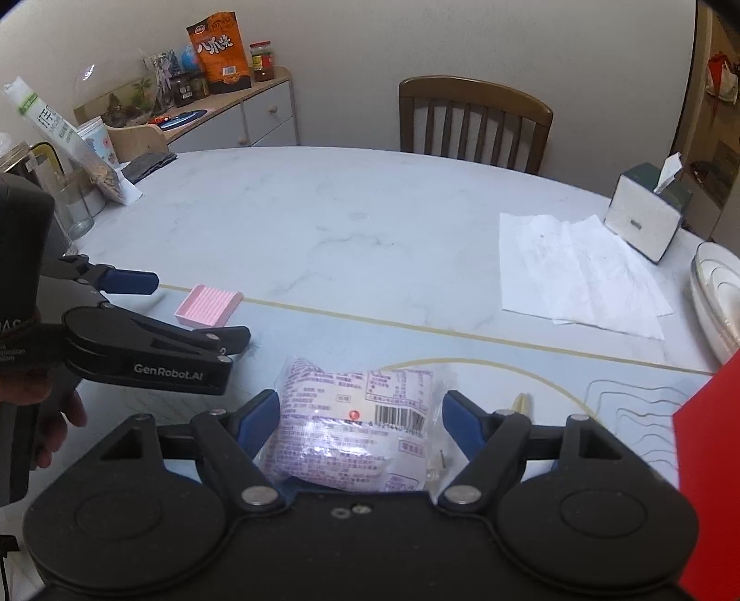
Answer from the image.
[request] Looking at this photo, what's the depth of the point at (x=486, y=37)? I need it in m. Round it.
[reply] ~0.68 metres
[request] How much distance separates the camera from the point at (x=644, y=351)? I need it in m. Round it.
[reply] ~0.21 metres
[request] At what distance from the camera does the point at (x=117, y=410) appear? I need it in m. Round it.
[reply] ~0.19 metres
